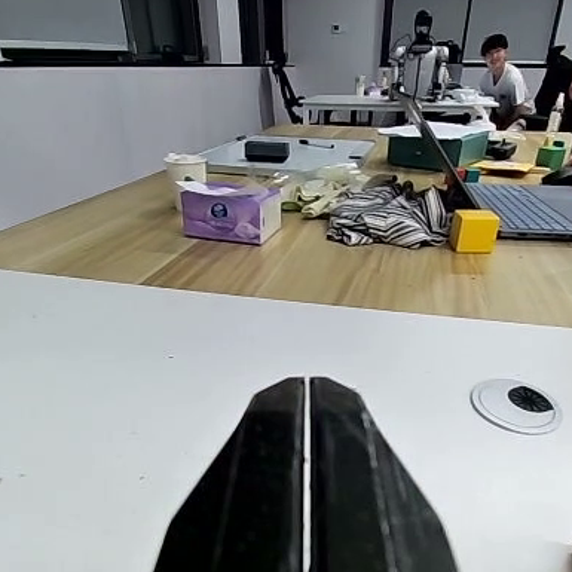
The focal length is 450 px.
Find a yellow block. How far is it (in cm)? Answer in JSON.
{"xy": [476, 229], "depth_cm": 56.3}
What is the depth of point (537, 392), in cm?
32.0
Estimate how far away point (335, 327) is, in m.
0.40
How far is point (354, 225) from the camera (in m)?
0.62
